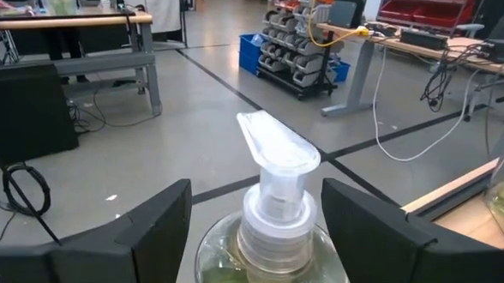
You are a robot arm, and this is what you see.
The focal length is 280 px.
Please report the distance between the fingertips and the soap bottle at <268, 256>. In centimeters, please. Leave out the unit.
2.4

